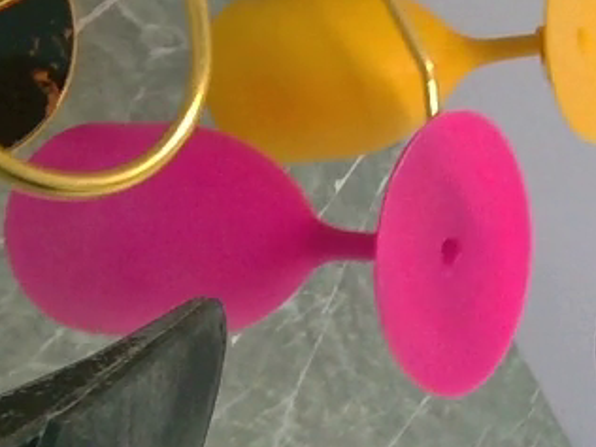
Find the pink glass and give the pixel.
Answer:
[165,231]

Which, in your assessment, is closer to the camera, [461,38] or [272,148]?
[461,38]

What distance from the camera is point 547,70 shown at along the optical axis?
0.23 m

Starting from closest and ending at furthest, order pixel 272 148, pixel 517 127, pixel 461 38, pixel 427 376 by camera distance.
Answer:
pixel 427 376 → pixel 461 38 → pixel 272 148 → pixel 517 127

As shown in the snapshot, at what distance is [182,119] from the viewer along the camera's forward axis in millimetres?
133

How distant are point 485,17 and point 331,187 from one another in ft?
0.59

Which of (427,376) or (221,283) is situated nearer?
(427,376)

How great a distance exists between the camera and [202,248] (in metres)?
0.24

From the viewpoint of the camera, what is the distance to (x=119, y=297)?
26.0 cm

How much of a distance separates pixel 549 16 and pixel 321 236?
0.10 m

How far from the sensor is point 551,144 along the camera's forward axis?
1.898ft

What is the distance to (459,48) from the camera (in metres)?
0.28

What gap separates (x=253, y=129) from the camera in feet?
1.10

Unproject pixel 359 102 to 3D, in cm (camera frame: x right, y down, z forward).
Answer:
(2.5, -4.9, 30.1)

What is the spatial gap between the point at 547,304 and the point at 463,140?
23.83 inches

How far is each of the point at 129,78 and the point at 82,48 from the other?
0.03 metres

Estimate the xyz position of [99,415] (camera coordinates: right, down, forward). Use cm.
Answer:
(-2.5, 2.5, 9.9)

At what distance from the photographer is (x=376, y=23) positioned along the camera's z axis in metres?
0.29
